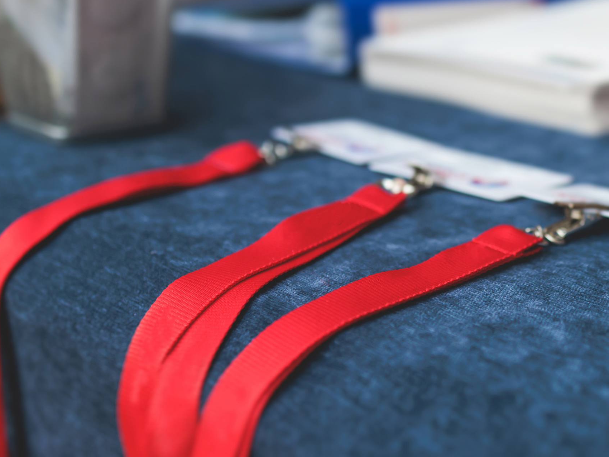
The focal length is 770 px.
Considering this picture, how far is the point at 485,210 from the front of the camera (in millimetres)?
455

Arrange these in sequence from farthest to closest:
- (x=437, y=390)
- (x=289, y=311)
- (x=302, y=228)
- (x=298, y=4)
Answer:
(x=298, y=4) → (x=302, y=228) → (x=289, y=311) → (x=437, y=390)

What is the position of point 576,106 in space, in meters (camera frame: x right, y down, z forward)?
(0.23, -0.10, 0.63)

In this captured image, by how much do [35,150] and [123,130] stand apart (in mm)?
73

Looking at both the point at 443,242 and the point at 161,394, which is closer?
the point at 161,394

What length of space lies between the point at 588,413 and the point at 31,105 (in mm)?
509

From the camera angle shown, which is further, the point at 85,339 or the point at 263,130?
the point at 263,130

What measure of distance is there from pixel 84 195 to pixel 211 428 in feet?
0.78

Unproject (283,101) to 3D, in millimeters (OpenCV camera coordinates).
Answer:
(-20, -123, 747)

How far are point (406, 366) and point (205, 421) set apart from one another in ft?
0.26

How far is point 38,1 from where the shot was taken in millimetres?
568

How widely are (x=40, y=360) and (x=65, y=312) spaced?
0.14 ft

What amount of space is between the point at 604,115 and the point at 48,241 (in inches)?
17.7

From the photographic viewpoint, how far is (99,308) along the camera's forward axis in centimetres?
38

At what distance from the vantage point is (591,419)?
256mm

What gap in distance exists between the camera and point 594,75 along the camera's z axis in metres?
0.61

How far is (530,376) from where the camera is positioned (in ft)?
0.93

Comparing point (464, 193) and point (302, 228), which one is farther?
point (464, 193)

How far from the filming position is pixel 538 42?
70 cm

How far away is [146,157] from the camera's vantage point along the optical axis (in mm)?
578

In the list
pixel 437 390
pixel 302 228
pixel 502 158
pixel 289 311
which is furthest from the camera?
pixel 502 158

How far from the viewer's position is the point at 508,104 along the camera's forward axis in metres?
0.69

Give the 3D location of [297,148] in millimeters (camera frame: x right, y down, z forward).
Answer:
(-5, -60, 578)
